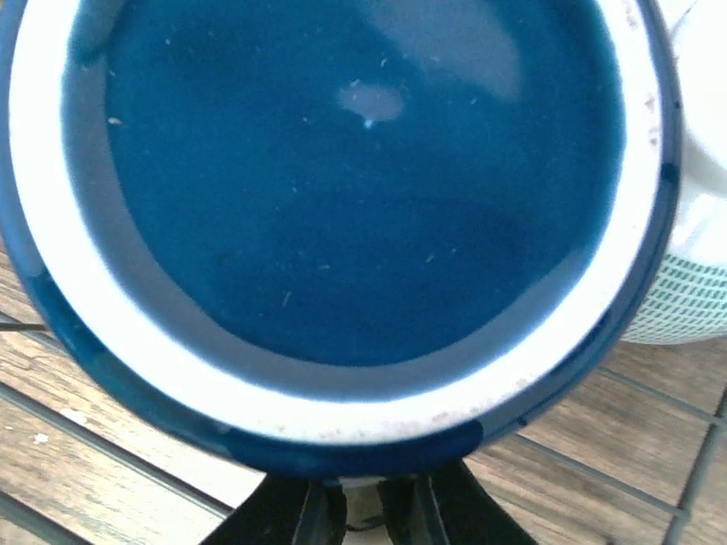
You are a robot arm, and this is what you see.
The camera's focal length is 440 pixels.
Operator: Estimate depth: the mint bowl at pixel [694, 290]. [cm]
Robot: Depth: 10.2 centimetres.
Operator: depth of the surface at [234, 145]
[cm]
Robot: 6.2 centimetres, roughly.
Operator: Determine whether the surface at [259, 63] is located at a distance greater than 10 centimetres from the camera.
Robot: No
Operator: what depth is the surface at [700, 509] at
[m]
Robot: 0.155 metres from the camera.
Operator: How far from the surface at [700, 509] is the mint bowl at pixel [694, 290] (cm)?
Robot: Close to 10.4 centimetres.
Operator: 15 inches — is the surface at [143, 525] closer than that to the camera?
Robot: Yes
